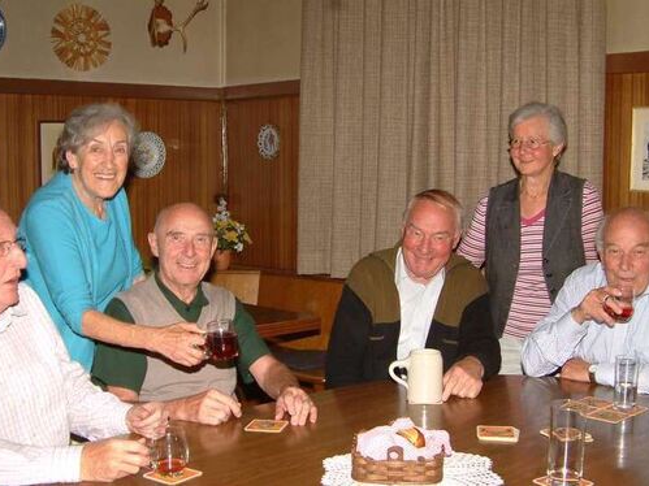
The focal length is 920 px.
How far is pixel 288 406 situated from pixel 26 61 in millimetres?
4448

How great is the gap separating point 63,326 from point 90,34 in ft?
12.6

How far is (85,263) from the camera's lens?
3182mm

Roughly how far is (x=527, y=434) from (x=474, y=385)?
417 mm

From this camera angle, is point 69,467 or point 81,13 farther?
point 81,13

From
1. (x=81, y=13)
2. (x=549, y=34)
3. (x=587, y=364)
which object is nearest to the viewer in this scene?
(x=587, y=364)

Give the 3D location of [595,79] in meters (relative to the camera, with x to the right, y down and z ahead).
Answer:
(1.35, -0.82, 4.62)

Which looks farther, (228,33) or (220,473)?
(228,33)

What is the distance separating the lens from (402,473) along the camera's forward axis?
7.03 ft

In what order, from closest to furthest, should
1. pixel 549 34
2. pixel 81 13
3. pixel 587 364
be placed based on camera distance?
pixel 587 364 < pixel 549 34 < pixel 81 13

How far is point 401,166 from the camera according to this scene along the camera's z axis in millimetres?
5600

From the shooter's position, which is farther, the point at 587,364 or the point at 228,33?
the point at 228,33

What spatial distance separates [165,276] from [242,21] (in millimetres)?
4242

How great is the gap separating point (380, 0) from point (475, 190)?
4.54 feet

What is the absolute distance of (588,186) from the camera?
13.1 ft

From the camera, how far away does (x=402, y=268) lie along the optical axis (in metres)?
3.42

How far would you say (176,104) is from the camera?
273 inches

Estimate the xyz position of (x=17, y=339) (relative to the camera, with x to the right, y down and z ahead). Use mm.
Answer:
(-842, 266, 2527)

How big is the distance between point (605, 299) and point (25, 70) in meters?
4.62

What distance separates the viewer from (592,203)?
156 inches

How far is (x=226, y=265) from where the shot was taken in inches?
247

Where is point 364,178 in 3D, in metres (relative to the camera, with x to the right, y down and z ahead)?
(0.25, -0.40, 5.80)

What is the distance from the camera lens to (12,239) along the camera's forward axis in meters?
2.43
